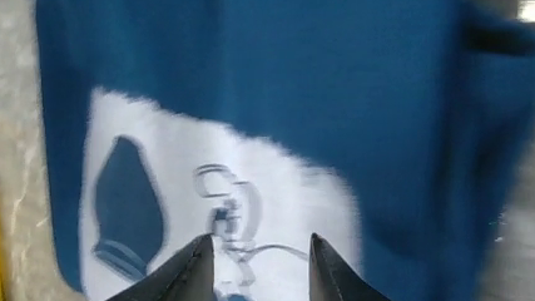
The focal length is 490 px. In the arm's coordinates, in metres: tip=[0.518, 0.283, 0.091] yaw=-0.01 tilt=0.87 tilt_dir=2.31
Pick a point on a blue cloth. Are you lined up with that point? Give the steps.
Blue cloth: pixel (315, 29)
Going straight down, the gripper lands at: (340, 210)
Offset right in the picture ≈ -0.010 m
Offset up in the picture ≈ 0.064 m
Picture right, in the arm's axes = (cos(yaw), sin(yaw)) = (cos(-0.01), sin(-0.01)) = (1.000, -0.010)
Picture up, in the arm's axes = (-sin(yaw), cos(yaw)) = (0.010, 1.000)
Move = offset right · picture right + offset up · picture up = -0.010 · (1.000, -0.010) + 0.064 · (0.010, 1.000) = (-0.009, 0.064) m
Goal = tip + move = (0.518, 0.283) + (-0.009, 0.064) = (0.509, 0.347) m
Length of the move = √((-0.009)² + 0.064²) = 0.065 m
Lined up (within 0.02 m)? 0.065 ≥ 0.02, so no
